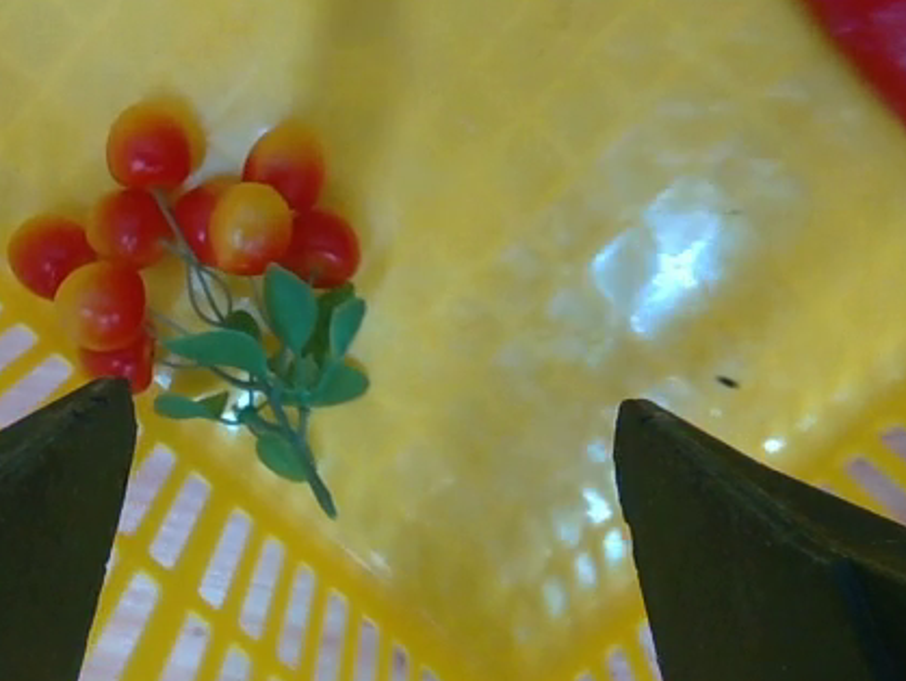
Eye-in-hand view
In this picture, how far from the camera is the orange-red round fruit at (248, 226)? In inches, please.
About 8.8 in.
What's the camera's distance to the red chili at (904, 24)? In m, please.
About 0.218 m.
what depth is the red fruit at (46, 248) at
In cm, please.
About 25.0 cm.
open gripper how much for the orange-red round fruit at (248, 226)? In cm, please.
About 2.2 cm.
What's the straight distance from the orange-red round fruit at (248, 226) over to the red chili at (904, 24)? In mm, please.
About 180 mm.
